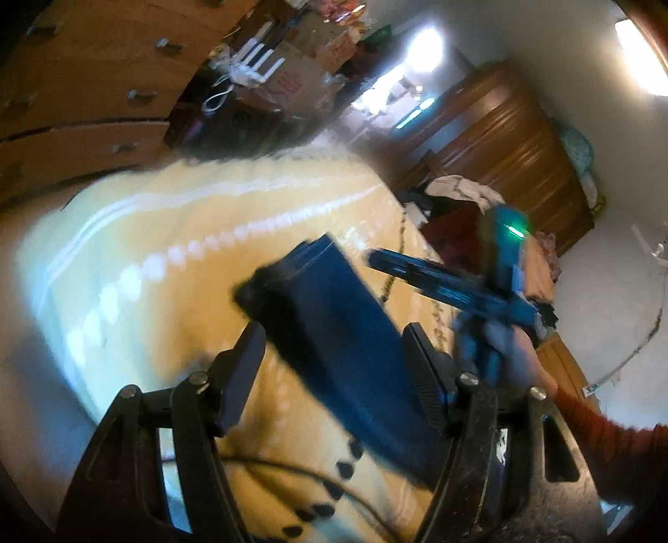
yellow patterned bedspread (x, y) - (167,234)
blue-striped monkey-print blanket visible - 0
